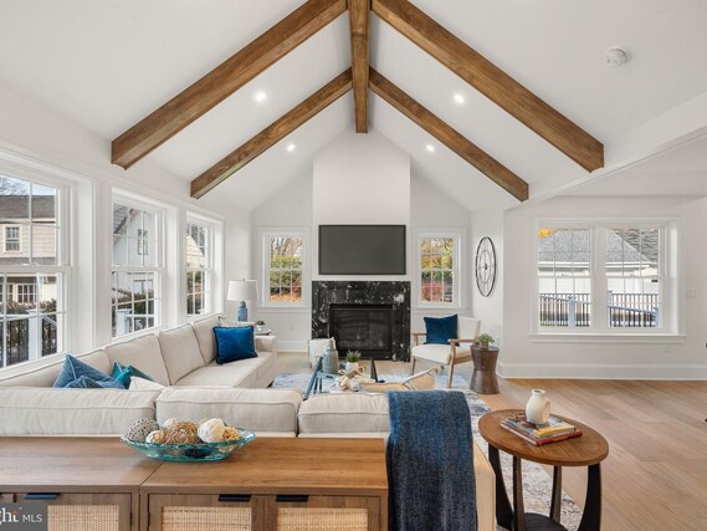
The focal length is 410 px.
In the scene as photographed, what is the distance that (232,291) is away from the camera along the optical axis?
558 centimetres

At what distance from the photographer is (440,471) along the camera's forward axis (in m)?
1.58

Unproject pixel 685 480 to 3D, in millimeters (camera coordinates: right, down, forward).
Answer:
(2269, 1469, 2763)

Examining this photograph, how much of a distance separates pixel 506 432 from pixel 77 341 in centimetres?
322

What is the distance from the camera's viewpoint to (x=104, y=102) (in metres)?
2.99

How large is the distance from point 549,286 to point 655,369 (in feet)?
5.48

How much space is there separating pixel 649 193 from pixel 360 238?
150 inches

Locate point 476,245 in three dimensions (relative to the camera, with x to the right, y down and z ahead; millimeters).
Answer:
(1968, -318, 6508)

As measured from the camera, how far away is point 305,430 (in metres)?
1.80

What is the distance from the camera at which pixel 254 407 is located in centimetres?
182

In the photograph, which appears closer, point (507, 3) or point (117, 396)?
point (117, 396)

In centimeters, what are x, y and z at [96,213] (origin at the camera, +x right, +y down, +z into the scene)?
(-204, -41, 328)

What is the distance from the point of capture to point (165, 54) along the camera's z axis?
2.92 m

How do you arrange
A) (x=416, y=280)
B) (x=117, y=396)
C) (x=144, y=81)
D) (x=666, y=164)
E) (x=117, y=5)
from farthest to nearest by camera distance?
(x=416, y=280) > (x=666, y=164) > (x=144, y=81) > (x=117, y=5) > (x=117, y=396)

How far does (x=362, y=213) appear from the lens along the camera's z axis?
630cm

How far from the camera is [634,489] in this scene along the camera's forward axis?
105 inches

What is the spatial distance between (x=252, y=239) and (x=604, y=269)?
17.6ft

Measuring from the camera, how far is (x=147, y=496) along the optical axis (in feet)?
4.38

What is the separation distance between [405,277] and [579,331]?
248 cm

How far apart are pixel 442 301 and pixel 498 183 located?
102 inches

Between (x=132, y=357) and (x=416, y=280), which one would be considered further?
(x=416, y=280)

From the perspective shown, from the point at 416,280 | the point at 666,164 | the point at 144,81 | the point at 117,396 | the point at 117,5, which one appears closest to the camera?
the point at 117,396

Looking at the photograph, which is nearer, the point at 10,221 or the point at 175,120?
the point at 10,221
